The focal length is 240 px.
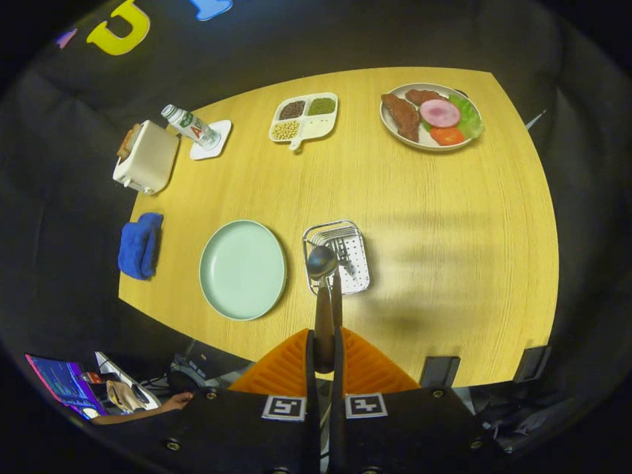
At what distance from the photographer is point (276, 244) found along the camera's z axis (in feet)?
1.421

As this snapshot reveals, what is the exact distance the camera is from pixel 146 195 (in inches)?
27.50

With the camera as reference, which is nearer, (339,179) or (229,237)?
(339,179)

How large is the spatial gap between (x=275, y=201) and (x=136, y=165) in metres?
0.454

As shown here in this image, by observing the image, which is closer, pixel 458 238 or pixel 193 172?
pixel 458 238

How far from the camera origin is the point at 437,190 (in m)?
0.362

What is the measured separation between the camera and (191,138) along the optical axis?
0.553m

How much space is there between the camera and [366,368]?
91 mm

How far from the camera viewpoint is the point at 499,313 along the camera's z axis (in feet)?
0.889

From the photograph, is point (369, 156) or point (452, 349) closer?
point (452, 349)

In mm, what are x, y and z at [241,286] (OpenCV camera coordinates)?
(-144, 110, 452)

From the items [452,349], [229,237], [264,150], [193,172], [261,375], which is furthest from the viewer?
[193,172]

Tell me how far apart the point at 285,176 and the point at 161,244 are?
0.422 meters

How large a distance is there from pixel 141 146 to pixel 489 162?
0.859 m

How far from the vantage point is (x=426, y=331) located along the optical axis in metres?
0.311

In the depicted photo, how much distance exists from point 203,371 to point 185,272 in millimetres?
791

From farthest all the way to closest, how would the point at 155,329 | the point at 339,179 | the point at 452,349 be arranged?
the point at 155,329
the point at 339,179
the point at 452,349

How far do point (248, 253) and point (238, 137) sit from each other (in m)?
0.374

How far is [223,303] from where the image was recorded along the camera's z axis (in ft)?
1.473

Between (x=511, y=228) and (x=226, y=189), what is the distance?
1.929 ft

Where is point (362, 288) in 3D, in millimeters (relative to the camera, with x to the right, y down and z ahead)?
(71, 90, 359)

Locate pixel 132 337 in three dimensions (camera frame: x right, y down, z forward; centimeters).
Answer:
(-100.0, 62.3, 93.3)

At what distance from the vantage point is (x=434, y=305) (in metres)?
0.318
